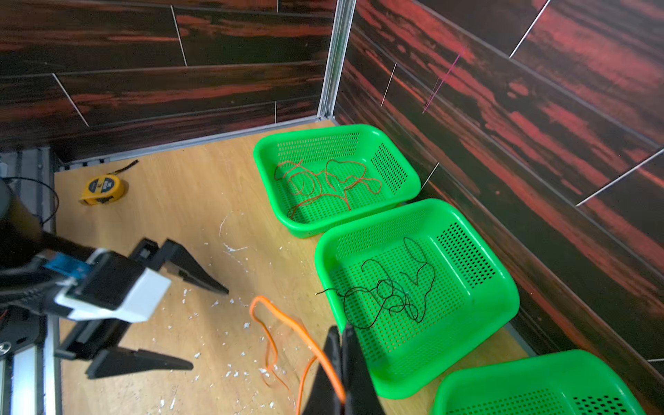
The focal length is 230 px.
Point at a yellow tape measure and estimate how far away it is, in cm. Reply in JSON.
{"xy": [104, 189], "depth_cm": 47.5}
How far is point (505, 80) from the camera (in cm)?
40.1
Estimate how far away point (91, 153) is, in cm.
57.1
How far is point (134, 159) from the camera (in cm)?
55.2
